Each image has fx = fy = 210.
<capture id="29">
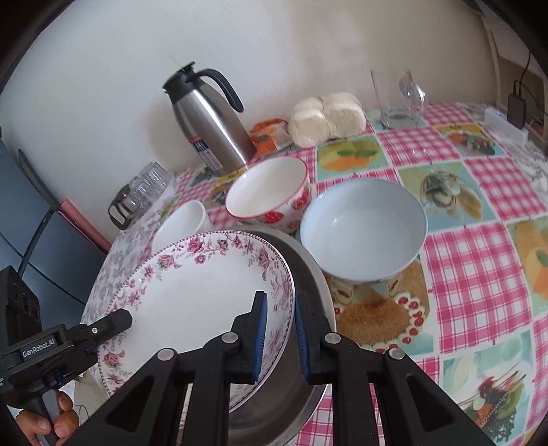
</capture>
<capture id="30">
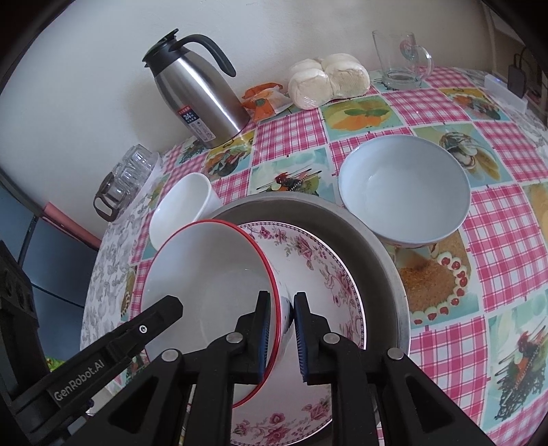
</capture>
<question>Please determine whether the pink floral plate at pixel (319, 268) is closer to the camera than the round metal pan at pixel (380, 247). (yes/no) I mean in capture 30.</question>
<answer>no</answer>
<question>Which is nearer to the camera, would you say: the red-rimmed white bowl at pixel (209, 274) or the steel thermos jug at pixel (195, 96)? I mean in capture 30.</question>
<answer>The red-rimmed white bowl sits closer.</answer>
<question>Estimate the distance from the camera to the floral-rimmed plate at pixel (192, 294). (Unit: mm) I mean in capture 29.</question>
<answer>Somewhere near 180 millimetres.</answer>
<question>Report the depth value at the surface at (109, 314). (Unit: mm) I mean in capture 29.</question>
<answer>130 millimetres from the camera.</answer>
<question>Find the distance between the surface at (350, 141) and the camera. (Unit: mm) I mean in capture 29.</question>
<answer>Roughly 338 millimetres from the viewpoint.</answer>
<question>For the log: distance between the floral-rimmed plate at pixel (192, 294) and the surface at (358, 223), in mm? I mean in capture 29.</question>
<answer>About 176 millimetres, straight-line.</answer>
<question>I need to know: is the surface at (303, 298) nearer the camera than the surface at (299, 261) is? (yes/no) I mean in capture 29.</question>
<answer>yes</answer>
